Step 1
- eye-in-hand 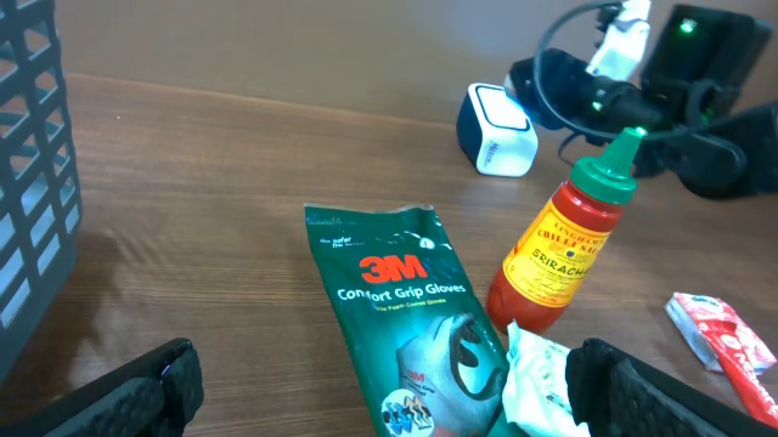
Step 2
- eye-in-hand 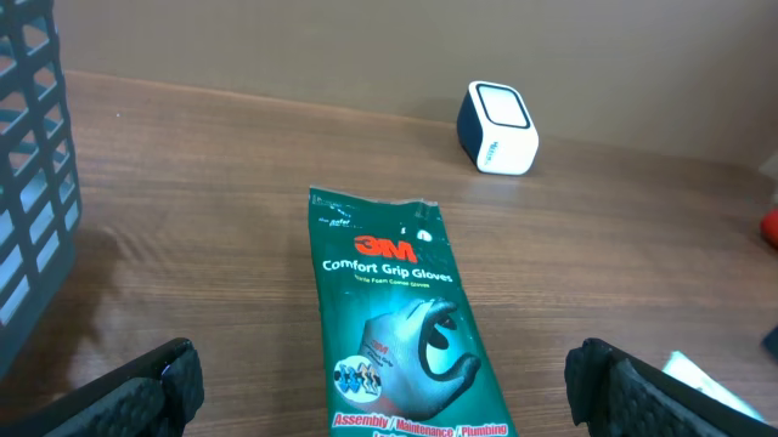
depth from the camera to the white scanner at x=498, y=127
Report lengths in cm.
52.5 centimetres
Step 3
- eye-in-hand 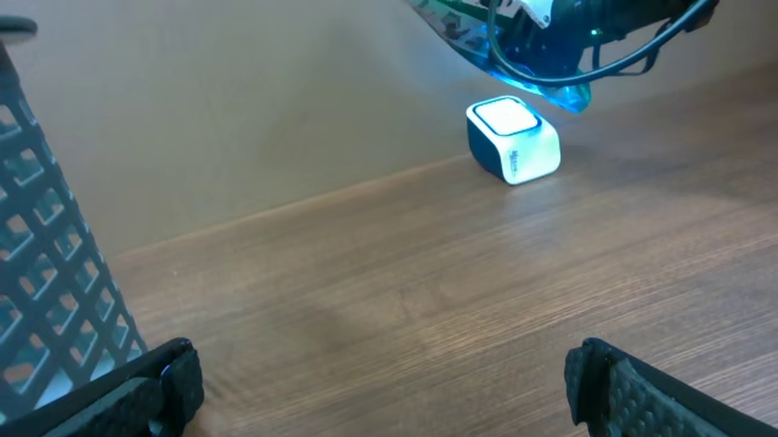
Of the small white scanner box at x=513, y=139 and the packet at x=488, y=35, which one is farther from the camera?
the small white scanner box
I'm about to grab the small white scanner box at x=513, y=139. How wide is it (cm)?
11.7 centimetres
